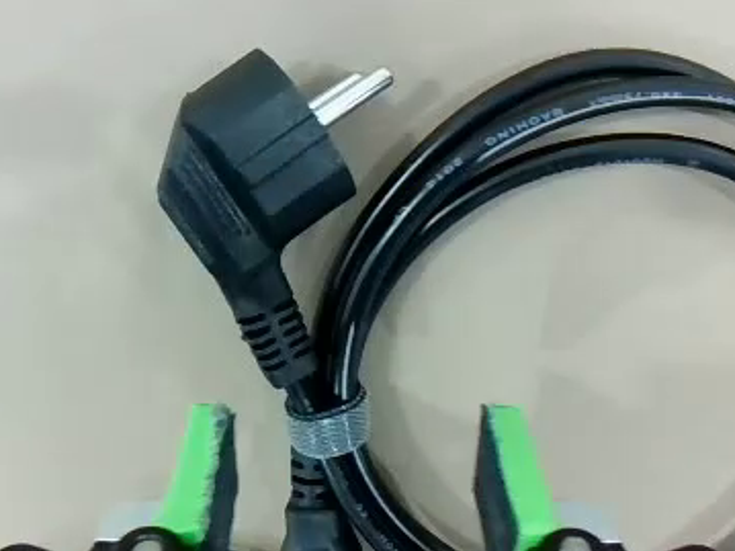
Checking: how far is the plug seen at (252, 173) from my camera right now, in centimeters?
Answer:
13.2
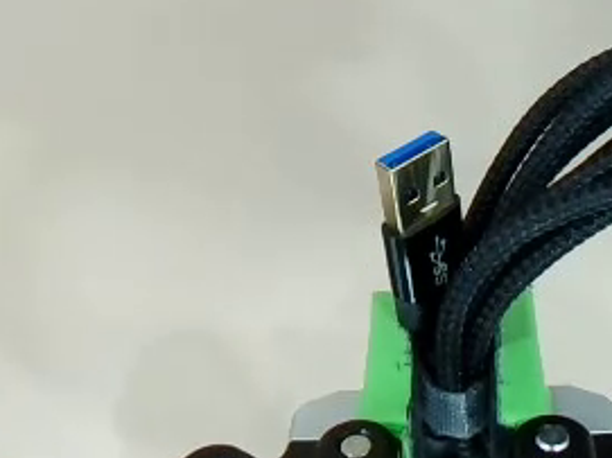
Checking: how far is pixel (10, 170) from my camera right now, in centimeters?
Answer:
36.1
